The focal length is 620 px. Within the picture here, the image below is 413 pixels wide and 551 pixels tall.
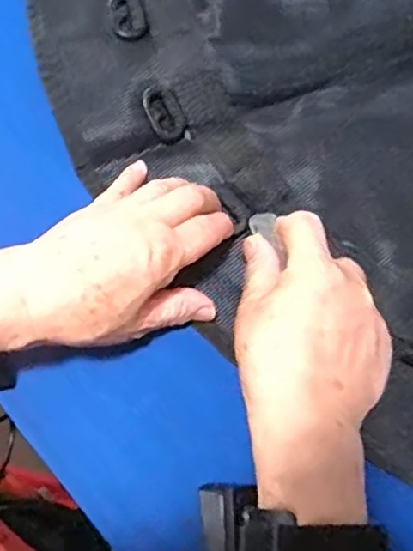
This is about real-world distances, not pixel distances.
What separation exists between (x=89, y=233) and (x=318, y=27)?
0.280 metres

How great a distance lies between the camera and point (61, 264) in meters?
0.346

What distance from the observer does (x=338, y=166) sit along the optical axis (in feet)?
1.621

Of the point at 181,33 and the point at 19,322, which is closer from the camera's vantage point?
the point at 19,322

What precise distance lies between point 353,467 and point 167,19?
0.339m

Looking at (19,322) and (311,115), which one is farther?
(311,115)

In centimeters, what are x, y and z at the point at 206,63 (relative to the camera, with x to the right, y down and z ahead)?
(-0.1, -16.2, 47.3)

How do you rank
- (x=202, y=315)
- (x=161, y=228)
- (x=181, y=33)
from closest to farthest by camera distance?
(x=161, y=228) < (x=202, y=315) < (x=181, y=33)

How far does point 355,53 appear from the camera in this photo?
20.55 inches

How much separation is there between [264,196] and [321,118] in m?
0.088

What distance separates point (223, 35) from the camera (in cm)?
48.2

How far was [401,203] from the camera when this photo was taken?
49.7 cm

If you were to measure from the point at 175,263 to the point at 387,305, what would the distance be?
18.3cm

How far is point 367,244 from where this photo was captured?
0.479m

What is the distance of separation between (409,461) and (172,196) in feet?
0.760

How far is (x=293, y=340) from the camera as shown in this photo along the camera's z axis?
13.56 inches

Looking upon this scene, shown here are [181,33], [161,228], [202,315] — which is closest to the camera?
[161,228]

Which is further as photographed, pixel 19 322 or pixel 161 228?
pixel 161 228

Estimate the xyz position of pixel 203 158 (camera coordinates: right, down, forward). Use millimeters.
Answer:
(-4, -88, 466)

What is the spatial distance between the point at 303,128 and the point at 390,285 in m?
0.135

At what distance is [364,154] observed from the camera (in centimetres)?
50.2

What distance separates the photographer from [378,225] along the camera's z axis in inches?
19.13

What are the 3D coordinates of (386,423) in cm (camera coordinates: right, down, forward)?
(11.7, 9.8, 44.1)
